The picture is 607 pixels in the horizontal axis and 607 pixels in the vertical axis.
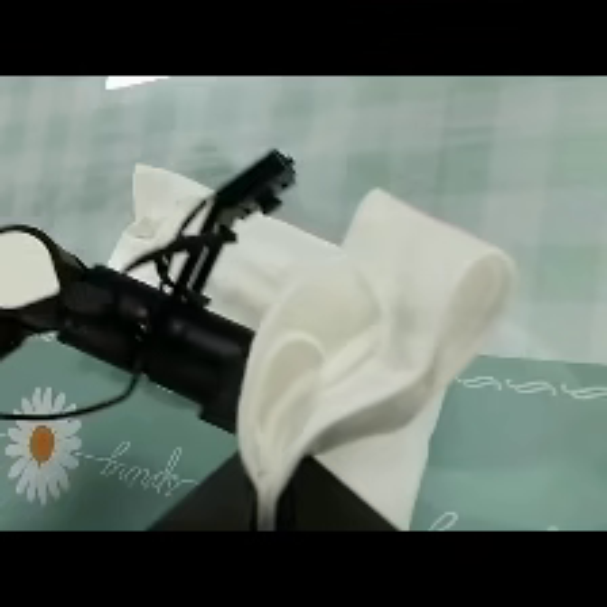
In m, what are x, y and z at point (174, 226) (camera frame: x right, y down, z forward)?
(-0.080, -0.102, 0.566)

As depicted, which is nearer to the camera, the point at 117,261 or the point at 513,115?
the point at 513,115

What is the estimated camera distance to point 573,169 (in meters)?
0.417

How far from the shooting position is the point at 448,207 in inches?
18.01

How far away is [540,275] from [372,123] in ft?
0.604

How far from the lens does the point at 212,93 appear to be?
0.593m

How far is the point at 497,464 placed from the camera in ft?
1.352

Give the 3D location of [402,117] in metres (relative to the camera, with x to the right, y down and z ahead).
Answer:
(0.109, -0.173, 0.489)

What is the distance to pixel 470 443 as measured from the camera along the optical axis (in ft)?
1.390

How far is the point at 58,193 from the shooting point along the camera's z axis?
2.257 ft

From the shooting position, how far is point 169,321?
1.425ft

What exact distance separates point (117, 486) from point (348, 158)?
1.185 feet

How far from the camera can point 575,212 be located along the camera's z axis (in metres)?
0.412

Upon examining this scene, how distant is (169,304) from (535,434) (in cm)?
26.0

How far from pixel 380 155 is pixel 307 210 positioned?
0.238 ft

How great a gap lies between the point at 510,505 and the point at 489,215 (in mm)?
199

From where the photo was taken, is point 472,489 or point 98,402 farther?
point 98,402

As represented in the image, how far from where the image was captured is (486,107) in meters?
0.455

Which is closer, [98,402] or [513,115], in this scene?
[513,115]

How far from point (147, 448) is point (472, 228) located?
33.8 cm

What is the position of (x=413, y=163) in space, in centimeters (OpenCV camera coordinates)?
(11.5, -13.4, 47.8)
